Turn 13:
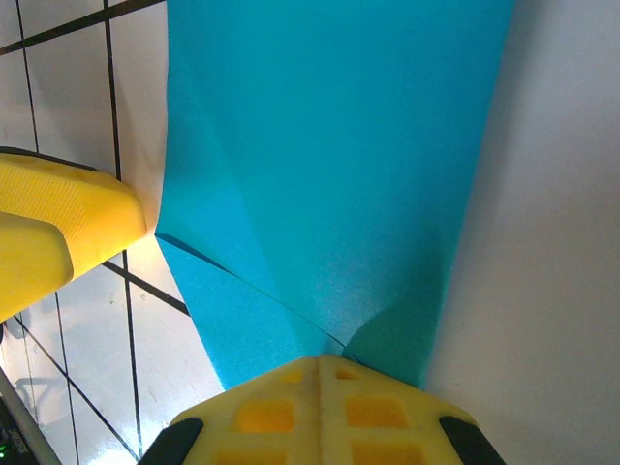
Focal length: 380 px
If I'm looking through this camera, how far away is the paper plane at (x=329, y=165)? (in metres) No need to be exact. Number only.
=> 0.08
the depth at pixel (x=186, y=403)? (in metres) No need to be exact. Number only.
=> 0.15
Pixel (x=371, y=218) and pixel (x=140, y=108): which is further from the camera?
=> pixel (x=140, y=108)
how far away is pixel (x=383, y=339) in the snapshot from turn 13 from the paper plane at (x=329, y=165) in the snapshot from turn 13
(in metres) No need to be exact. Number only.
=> 0.04
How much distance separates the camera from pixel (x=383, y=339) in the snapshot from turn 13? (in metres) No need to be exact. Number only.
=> 0.08
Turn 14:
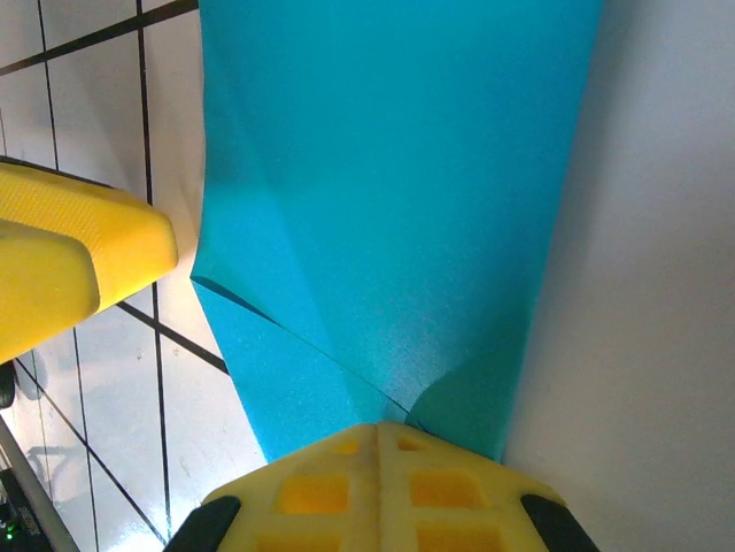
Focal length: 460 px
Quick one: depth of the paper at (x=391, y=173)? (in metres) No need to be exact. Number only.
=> 0.08
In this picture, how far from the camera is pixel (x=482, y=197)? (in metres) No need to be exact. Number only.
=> 0.07
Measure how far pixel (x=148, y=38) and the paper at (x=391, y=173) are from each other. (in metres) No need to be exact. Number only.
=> 0.11
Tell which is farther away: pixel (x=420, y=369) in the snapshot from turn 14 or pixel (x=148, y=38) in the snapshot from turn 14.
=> pixel (x=148, y=38) in the snapshot from turn 14
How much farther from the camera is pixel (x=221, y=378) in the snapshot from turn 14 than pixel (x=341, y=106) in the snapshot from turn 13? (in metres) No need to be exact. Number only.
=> 0.06
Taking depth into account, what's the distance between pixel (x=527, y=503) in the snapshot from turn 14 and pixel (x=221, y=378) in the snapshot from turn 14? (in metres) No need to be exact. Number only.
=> 0.10
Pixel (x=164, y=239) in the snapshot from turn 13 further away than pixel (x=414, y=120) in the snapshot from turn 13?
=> Yep.
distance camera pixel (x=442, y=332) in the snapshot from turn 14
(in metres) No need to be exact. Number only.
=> 0.08
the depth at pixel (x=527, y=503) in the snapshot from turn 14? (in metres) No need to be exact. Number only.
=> 0.06
